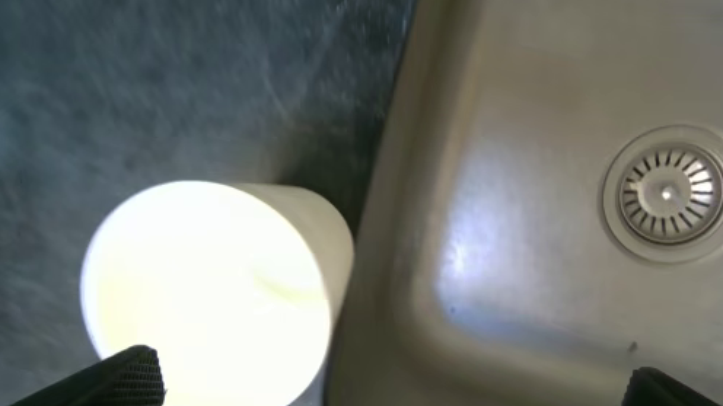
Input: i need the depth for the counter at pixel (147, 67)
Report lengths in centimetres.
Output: about 22 cm
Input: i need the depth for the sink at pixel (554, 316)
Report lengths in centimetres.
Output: about 21 cm
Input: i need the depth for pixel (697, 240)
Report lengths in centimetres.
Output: about 19 cm
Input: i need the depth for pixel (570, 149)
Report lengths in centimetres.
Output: about 20 cm
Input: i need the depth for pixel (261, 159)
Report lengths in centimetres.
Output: about 22 cm
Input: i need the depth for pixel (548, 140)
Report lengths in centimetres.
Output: about 20 cm
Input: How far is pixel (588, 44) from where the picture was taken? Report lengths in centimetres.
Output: about 19 cm
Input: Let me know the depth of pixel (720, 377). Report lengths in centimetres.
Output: about 20 cm
